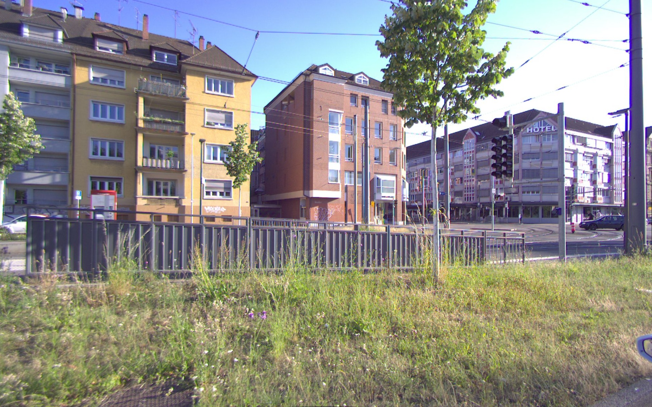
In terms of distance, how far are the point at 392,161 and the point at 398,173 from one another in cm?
178

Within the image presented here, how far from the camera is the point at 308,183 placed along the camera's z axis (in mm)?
38716

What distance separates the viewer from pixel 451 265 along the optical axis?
21.7 feet

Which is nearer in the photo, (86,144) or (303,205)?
(86,144)

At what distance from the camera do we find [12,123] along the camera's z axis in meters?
14.2

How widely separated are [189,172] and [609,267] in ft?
102

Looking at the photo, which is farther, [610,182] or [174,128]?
[610,182]

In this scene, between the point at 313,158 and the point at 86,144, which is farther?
the point at 313,158

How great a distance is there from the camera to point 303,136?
38694 mm

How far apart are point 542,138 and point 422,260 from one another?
6848 centimetres

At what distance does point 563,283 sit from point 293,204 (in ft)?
124

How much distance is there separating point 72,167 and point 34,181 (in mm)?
3295

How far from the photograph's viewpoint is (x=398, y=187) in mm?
44974

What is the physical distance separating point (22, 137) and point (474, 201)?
6141 cm

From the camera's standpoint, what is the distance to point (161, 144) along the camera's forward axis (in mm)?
32970

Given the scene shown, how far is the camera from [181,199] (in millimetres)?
31282

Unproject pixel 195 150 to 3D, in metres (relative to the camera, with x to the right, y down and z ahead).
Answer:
(-12.66, -5.06, 31.85)

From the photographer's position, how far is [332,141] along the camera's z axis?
134 feet

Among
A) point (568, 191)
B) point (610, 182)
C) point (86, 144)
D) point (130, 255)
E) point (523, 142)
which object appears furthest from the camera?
point (610, 182)

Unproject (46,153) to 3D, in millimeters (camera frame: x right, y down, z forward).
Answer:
(-24955, -4478, 29586)

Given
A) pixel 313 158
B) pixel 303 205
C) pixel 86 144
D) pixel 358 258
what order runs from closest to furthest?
pixel 358 258 < pixel 86 144 < pixel 313 158 < pixel 303 205

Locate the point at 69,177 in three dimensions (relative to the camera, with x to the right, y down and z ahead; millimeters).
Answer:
(-22835, -2455, 29501)

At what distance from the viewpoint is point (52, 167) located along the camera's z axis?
30.0 meters
